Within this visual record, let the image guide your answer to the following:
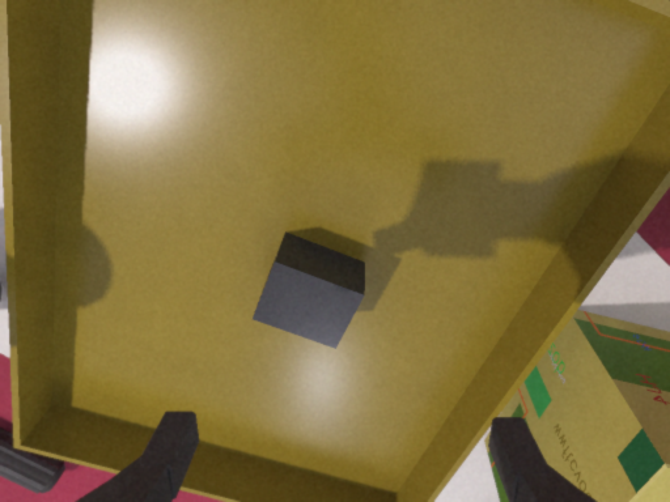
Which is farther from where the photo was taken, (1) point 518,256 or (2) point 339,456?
(2) point 339,456

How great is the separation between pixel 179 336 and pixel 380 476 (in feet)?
0.520

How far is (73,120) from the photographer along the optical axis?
19.6 centimetres

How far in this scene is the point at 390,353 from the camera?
0.812 feet

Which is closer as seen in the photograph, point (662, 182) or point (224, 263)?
point (662, 182)

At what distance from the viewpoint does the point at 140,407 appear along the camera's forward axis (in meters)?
0.281

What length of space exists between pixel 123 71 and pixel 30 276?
0.346ft

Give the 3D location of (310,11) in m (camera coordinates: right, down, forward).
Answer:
(-0.009, -0.089, 0.170)

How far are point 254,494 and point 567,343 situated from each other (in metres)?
0.199

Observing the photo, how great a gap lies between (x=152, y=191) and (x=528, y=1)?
170mm

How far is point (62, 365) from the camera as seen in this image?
268 mm

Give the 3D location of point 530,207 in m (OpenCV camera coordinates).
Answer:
(0.086, -0.019, 0.202)

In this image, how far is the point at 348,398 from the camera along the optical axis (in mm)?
266

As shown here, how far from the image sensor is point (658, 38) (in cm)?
16.7

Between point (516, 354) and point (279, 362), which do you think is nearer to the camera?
point (516, 354)

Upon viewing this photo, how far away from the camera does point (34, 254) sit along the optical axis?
211 millimetres

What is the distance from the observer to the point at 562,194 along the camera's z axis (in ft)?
0.649
